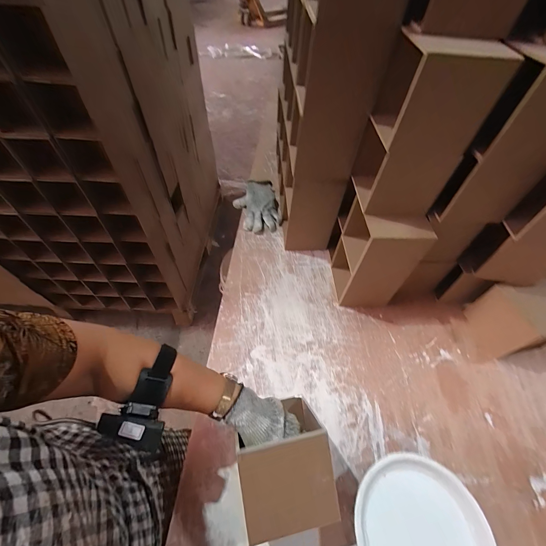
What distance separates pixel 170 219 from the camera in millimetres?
1074

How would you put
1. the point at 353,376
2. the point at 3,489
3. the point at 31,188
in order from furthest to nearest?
the point at 31,188, the point at 353,376, the point at 3,489

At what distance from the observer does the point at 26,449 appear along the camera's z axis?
0.190 m

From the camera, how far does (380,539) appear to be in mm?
354

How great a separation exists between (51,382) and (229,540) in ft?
1.086

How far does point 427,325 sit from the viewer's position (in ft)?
1.933

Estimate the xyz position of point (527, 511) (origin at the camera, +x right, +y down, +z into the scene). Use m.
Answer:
(0.382, 0.357, 0.413)

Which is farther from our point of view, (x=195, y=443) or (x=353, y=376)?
(x=353, y=376)

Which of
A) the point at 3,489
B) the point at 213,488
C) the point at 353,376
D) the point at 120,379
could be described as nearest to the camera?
the point at 3,489

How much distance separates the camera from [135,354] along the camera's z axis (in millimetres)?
311

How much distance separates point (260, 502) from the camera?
314 mm

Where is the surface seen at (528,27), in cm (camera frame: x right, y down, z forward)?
(30.2, -29.0, 32.6)

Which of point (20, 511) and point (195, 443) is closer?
point (20, 511)

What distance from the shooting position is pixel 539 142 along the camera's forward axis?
352 millimetres

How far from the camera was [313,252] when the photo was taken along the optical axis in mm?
700

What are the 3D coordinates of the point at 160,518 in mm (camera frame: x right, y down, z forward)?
(-150, 327, 367)

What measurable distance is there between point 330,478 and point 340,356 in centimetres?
24.2

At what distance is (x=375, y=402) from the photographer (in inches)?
19.56

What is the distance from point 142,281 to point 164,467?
2.531ft

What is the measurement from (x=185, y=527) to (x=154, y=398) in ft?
0.730

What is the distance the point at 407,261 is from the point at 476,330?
0.260 meters

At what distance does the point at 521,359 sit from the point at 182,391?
65.1cm

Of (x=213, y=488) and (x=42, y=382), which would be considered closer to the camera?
(x=42, y=382)
